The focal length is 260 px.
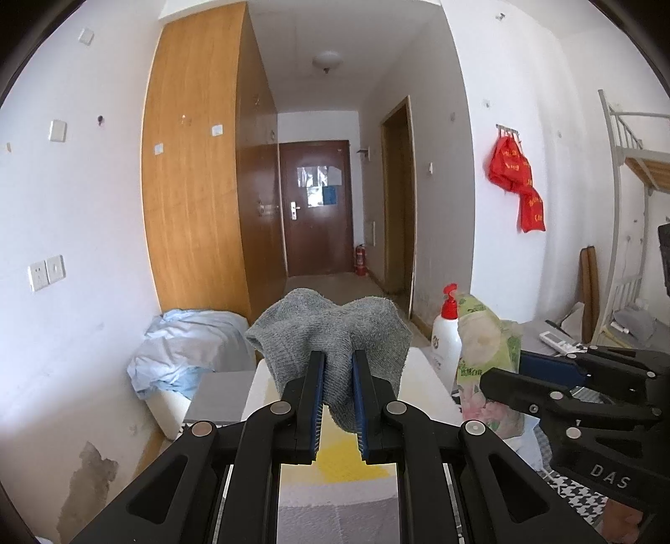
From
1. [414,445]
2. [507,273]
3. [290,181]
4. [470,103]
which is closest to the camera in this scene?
[414,445]

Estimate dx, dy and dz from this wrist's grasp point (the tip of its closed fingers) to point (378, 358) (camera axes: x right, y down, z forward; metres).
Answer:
(0.022, 0.001, 0.001)

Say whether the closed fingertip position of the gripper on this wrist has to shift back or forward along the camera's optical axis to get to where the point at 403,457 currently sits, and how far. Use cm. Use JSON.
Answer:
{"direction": "back", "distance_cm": 6.9}

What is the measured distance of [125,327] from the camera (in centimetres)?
92.6

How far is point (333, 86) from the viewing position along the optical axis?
2348mm

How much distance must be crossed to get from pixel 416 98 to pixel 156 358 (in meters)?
2.444

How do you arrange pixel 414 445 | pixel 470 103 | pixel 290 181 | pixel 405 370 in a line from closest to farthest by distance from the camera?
pixel 414 445 < pixel 405 370 < pixel 470 103 < pixel 290 181

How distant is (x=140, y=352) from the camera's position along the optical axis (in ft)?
3.118

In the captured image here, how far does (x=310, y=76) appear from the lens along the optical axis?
6.731 ft

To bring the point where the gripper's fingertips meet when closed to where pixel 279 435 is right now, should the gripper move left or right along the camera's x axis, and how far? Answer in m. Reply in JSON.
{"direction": "left", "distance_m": 0.018}

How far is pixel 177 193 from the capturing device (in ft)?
3.639

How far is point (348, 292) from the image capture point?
10.306 ft

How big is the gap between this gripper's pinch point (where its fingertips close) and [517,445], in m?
0.341

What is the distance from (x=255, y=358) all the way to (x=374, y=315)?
1.345 metres

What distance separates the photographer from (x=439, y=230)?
1.688 m

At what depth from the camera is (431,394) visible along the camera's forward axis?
0.205 m

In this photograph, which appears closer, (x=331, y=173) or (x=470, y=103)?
(x=470, y=103)

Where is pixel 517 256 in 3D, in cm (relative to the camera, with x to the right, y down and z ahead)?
(117.4, -22.7, 136.7)

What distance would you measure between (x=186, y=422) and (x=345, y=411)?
395 millimetres

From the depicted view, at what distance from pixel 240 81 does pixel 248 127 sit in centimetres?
35.5

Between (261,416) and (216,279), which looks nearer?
(261,416)

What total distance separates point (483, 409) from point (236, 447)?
0.131 meters

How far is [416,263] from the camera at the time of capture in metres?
2.132

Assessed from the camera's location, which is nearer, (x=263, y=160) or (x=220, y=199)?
(x=220, y=199)

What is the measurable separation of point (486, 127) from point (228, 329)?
1817 mm

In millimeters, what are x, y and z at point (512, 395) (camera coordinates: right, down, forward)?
(91, 54, 103)

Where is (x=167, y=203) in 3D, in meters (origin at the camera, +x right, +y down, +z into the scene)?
(-0.914, -0.473, 1.114)
